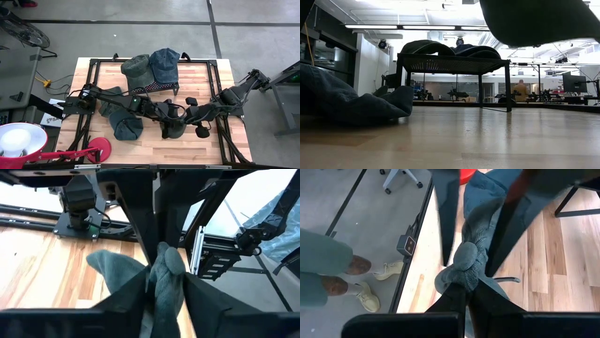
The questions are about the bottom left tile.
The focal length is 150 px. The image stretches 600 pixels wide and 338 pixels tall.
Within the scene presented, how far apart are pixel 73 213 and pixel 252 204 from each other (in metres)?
3.396

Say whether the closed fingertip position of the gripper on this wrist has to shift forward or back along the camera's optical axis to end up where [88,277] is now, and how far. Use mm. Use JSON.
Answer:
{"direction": "forward", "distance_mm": 294}

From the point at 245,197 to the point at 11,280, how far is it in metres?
3.667

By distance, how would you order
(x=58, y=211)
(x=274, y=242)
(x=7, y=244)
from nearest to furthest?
(x=7, y=244) < (x=58, y=211) < (x=274, y=242)

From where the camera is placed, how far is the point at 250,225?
2299 mm

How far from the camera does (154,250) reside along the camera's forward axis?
10.9 cm

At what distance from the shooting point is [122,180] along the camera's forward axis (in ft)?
0.274

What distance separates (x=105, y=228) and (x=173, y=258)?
44.0 cm

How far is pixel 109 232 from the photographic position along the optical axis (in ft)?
1.610

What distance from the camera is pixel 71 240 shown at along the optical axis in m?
0.462

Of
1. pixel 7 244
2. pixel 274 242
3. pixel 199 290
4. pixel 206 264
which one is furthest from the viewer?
pixel 274 242

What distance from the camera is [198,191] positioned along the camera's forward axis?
9.9 centimetres

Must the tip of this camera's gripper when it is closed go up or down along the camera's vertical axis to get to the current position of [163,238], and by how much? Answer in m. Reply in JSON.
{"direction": "up", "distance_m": 0.031}

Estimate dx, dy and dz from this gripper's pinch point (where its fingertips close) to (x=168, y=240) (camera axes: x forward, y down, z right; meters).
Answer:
(-0.001, -0.029, 0.002)

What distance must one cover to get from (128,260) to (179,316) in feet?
1.068

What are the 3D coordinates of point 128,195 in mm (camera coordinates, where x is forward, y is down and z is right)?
(90, -35, -13)

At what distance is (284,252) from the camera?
197.6cm

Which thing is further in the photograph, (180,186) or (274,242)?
(274,242)

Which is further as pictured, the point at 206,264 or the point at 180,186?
the point at 206,264

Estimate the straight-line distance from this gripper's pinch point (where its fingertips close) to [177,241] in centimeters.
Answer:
3.0

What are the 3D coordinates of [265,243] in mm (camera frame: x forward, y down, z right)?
(2175, -159, 1659)

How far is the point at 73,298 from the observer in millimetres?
362

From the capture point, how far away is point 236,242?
0.614 metres

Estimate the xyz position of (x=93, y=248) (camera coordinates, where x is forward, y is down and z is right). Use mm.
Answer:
(464, -19, -175)

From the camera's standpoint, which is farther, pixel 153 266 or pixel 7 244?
pixel 7 244

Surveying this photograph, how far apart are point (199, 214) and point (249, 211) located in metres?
2.951
